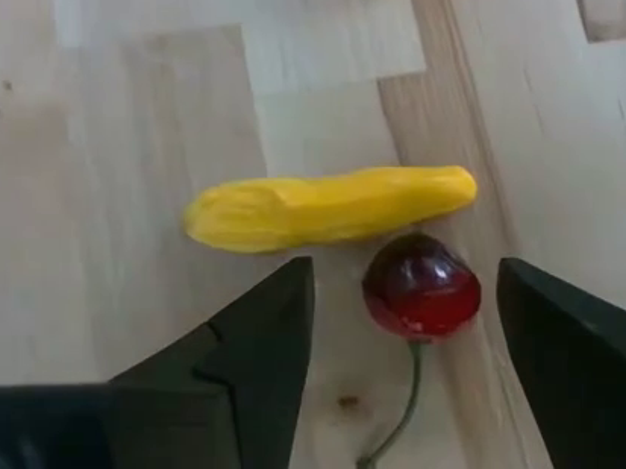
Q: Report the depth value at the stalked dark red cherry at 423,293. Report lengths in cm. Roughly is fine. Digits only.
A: 10
